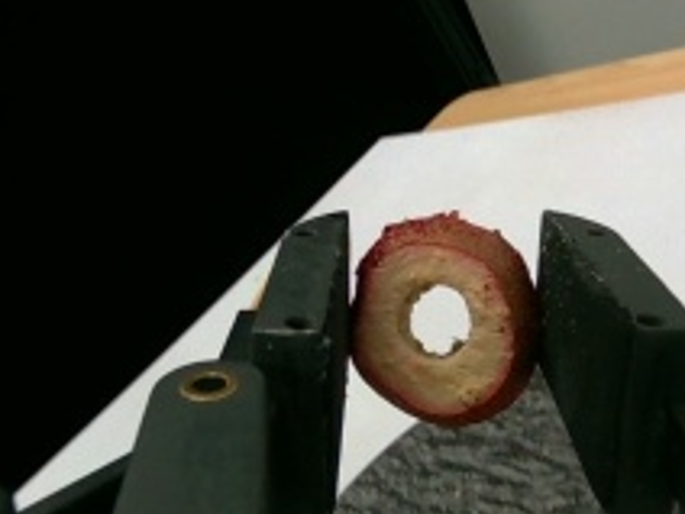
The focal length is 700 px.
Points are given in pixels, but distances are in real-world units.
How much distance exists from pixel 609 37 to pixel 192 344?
1.39 metres

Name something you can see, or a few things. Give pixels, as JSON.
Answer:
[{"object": "ring slice", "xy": [447, 318]}]

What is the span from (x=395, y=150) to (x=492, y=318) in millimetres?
525

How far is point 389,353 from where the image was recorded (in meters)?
0.09

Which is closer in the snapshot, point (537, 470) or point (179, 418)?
point (179, 418)

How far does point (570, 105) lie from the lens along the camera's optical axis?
0.48 m

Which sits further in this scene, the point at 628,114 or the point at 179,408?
the point at 628,114

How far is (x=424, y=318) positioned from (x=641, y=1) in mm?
1383

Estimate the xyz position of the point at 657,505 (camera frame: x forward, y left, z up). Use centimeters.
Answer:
(7.4, -3.4, -2.7)

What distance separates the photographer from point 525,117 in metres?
0.49

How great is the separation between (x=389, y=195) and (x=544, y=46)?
134.4cm

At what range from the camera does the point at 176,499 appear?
0.06m

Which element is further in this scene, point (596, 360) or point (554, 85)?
point (554, 85)

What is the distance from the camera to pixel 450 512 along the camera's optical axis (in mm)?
232

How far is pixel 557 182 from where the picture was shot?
0.39m

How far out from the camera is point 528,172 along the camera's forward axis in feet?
1.37

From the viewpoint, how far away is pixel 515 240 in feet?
1.20

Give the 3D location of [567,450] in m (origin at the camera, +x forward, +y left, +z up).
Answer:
(0.221, -0.072, -0.062)
